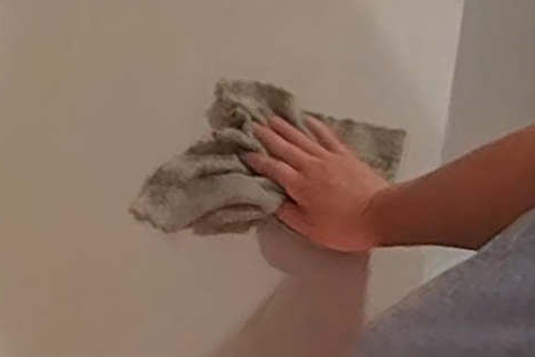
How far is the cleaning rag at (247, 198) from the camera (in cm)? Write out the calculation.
Edge pixels: (145, 179), (394, 177)
True size ≈ 22.5 cm
Size in the image = sqrt((394 - 145)^2 + (179 - 177)^2) = 249 px
Focal length ≈ 800 px
Distance = focal length * true size / size in the image = 800 * 22.5 / 249 = 72.3 cm
